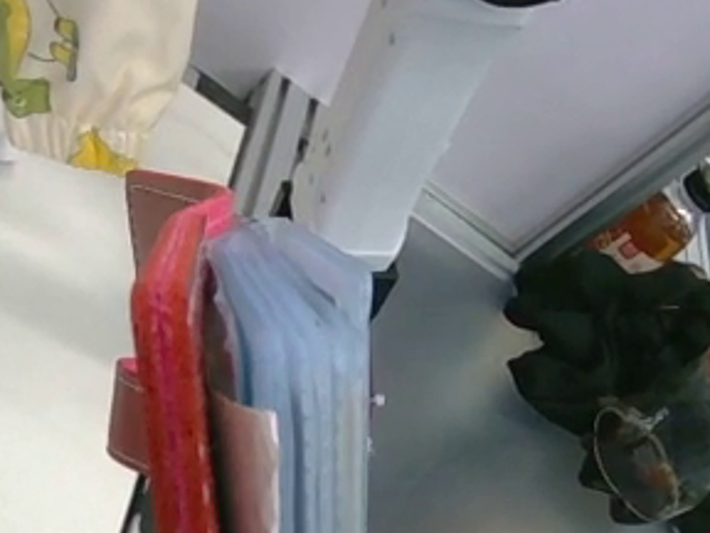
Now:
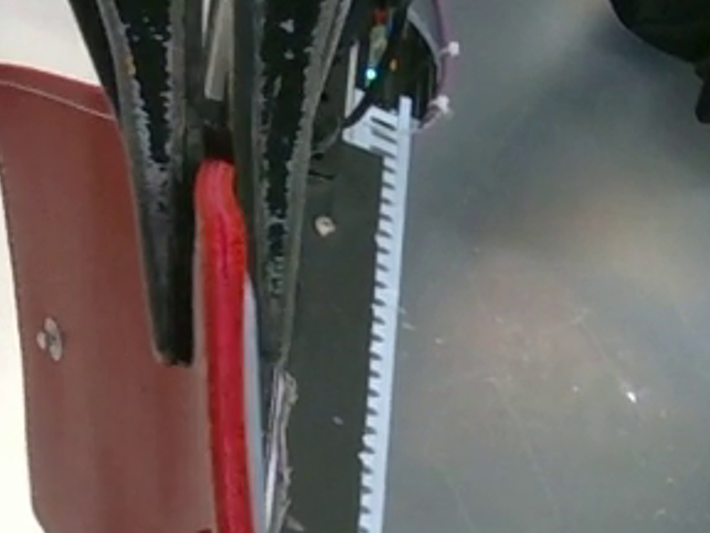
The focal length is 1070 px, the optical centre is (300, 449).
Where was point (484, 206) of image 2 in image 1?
out of view
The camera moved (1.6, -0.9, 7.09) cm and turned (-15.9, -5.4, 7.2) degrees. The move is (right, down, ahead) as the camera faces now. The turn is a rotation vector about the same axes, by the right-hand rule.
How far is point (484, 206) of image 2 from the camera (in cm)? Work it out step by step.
Same point in image 1: out of view, so can't triangulate
Depth ≈ 64.7 cm
